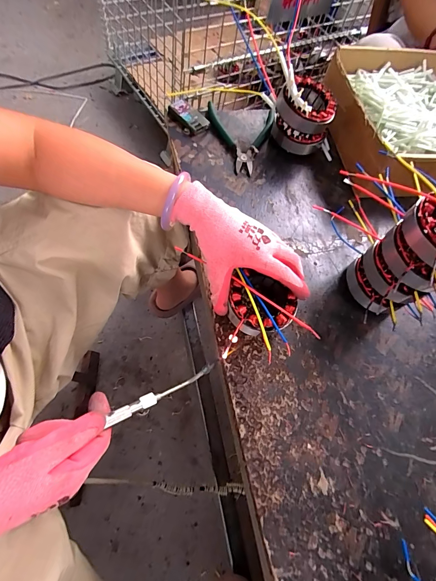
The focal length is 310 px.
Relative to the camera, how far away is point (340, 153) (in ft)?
1.743

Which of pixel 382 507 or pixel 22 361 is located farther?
pixel 22 361

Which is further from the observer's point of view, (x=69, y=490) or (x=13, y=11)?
(x=13, y=11)

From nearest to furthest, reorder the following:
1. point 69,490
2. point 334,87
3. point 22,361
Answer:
point 69,490
point 22,361
point 334,87

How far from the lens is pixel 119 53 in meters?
1.215

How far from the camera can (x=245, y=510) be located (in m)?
0.751

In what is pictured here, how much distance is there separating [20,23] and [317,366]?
207.1 centimetres

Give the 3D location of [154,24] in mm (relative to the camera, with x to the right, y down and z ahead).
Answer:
(-208, -872, 1027)

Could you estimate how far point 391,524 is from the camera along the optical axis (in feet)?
1.090

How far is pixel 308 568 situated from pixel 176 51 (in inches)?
45.60

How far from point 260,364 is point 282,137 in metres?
0.362

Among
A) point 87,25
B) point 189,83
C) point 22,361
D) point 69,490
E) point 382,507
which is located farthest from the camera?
point 87,25

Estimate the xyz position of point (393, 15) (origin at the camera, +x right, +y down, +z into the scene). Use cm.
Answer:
(50.4, -79.2, 90.1)

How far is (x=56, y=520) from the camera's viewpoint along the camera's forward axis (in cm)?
38.9

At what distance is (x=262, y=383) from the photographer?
14.56 inches

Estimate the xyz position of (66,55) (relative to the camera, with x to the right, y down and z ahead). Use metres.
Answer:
(-0.695, -1.078, 1.437)

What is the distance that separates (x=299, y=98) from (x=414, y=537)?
1.815ft

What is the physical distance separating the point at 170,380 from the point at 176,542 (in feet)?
1.224

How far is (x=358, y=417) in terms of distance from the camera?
372 mm

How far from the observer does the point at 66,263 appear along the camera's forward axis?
0.387m

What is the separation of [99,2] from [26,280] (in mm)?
1294

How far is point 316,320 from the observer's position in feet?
1.369

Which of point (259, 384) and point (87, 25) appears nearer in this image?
point (259, 384)
